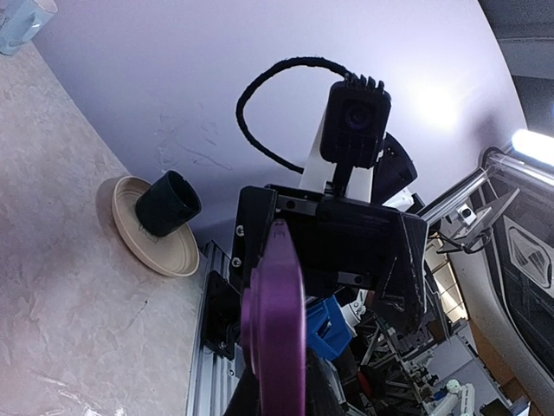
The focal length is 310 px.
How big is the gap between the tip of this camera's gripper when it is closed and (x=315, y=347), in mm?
758

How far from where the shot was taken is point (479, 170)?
0.713 meters

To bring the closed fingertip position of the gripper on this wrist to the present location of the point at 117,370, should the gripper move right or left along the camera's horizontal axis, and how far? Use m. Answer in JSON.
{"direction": "left", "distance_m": 0.171}

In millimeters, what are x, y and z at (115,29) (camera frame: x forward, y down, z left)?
(508, -378, 345)

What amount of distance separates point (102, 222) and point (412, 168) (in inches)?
15.89

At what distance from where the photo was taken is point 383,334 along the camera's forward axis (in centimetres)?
362.9

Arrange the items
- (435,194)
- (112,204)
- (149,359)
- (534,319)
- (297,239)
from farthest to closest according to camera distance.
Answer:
1. (534,319)
2. (435,194)
3. (112,204)
4. (149,359)
5. (297,239)

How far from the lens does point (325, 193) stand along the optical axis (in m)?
0.207

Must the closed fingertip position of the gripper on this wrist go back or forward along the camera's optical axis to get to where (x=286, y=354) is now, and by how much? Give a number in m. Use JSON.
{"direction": "back", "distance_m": 0.045}

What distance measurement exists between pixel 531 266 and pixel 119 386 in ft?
13.935

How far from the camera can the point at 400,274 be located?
0.557ft

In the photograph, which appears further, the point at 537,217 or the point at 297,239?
the point at 537,217

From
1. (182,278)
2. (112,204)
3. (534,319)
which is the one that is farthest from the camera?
(534,319)

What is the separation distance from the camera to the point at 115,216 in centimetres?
40.6

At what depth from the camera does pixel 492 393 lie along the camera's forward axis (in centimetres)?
222.9

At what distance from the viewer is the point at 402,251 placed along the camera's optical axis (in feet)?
0.553

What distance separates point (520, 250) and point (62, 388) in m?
4.302

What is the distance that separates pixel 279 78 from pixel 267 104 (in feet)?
0.196

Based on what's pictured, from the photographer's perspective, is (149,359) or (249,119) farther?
(249,119)

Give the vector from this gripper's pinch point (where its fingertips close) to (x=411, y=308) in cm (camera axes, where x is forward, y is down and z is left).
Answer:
(5.7, 0.4, -7.2)

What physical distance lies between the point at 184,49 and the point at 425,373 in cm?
371.0

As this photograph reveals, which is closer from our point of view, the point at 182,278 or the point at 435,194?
the point at 182,278

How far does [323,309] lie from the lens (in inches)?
30.35

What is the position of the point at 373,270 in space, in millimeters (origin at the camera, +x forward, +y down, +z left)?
(197, 42, -64)

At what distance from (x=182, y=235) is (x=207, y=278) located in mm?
98

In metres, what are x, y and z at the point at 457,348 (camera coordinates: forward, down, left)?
(3.008, 1.703, -2.181)

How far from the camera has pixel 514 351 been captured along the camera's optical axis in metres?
3.758
